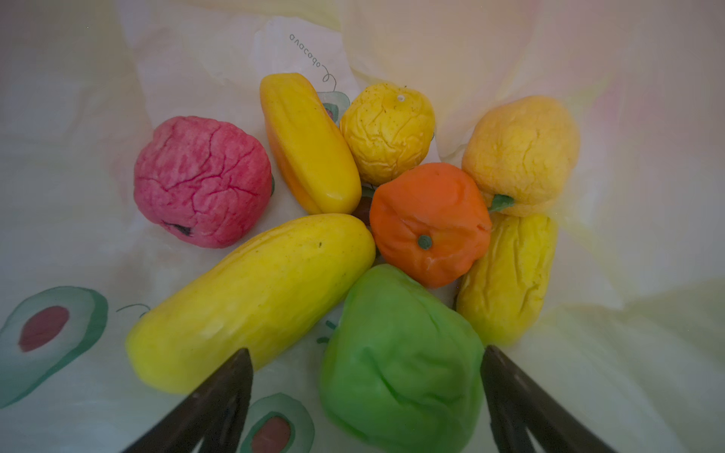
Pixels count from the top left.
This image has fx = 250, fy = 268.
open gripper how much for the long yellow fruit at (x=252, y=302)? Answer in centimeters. ~5.0 cm.
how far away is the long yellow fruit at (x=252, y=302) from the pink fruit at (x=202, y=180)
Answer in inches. ~2.5 in.
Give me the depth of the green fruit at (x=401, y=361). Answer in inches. ~4.0 in.
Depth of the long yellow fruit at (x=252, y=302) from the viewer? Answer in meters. ~0.110 m.
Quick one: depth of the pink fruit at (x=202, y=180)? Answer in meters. ~0.127 m.
